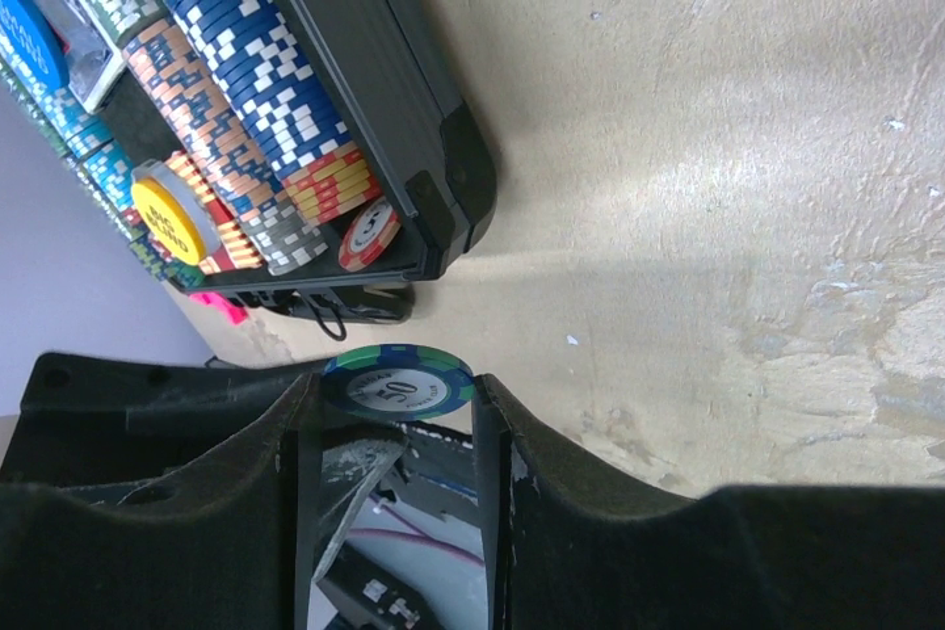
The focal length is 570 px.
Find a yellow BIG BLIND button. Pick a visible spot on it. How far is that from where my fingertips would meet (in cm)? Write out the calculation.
Where the fingertips would meet: at (399, 382), depth ≈ 15.0 cm
Yellow BIG BLIND button: at (168, 222), depth ≈ 28.5 cm
Ahead = object depth − fingertip depth = 28.5 − 15.0 = 13.5 cm
Right of the fingertips ≈ -11.7 cm
Down from the fingertips ≈ -6.6 cm
Total distance = √(ahead² + right² + down²) = √(13.5² + (-11.7)² + (-6.6)²) = 19.0 cm
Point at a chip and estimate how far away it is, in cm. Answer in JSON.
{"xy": [397, 383], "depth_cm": 14.4}
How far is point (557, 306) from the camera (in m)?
0.25
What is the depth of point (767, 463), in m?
0.23
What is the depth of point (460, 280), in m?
0.29
